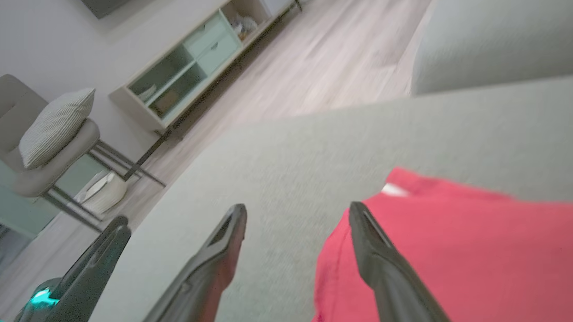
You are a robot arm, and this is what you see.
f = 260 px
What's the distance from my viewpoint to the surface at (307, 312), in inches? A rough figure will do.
around 7 in

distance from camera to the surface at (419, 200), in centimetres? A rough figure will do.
around 17 cm

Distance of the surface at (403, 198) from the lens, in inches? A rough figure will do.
around 7 in

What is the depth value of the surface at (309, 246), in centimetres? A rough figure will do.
around 22 cm

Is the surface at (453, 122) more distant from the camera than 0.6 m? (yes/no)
no

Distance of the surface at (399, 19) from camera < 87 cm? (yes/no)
no

